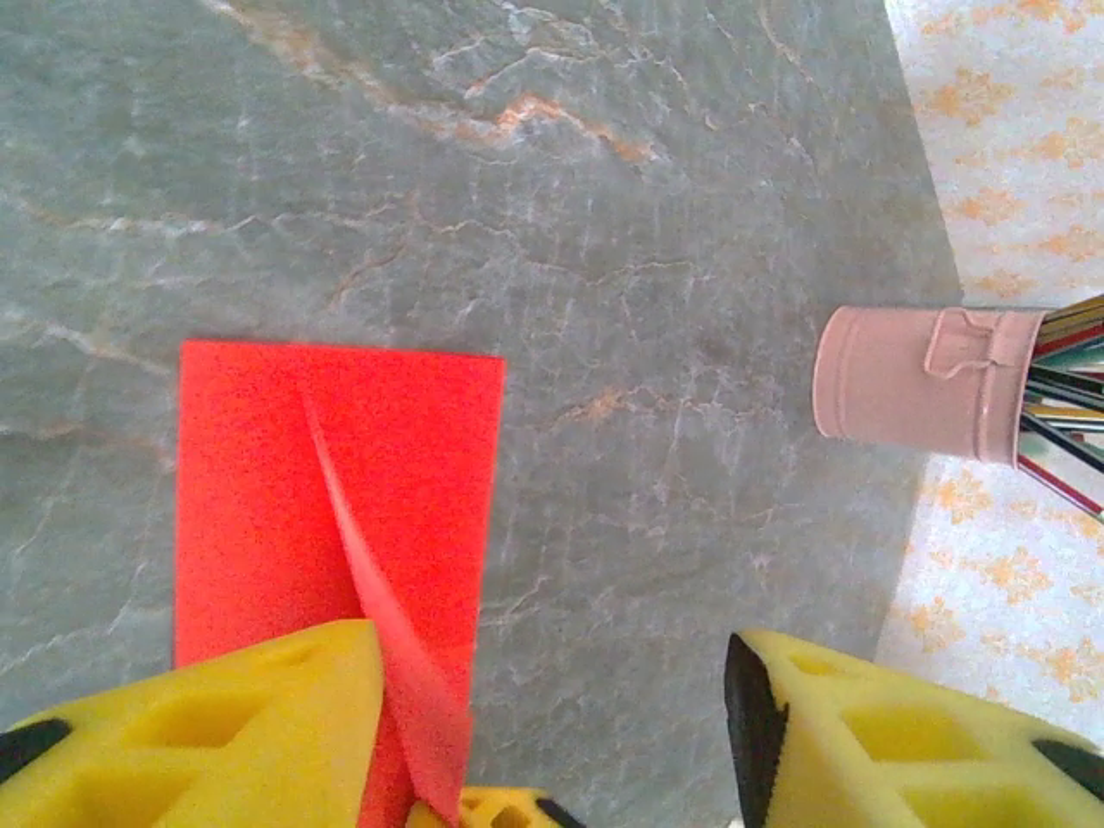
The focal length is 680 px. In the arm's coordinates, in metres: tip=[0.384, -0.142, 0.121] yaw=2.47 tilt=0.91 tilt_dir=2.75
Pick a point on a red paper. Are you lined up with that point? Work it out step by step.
Red paper: pixel (407, 421)
Going straight down, the gripper lands at: (206, 501)
Offset right in the picture ≈ 0.059 m
Offset up in the picture ≈ 0.008 m
Picture right, in the arm's axes = (cos(yaw), sin(yaw)) = (cos(2.47), sin(2.47)) = (-0.783, 0.622)
Picture up, in the arm's axes = (-sin(yaw), cos(yaw)) = (-0.622, -0.783)
Move = offset right × picture right + offset up × picture up = 0.059 × (-0.783, 0.622) + 0.008 × (-0.622, -0.783) = (-0.051, 0.030) m
Goal = tip + move = (0.384, -0.142) + (-0.051, 0.030) = (0.333, -0.112) m
Distance to move = √((-0.051)² + 0.030²) = 0.059 m
Lined up (within 0.02 m)? 0.059 ≥ 0.02, so no
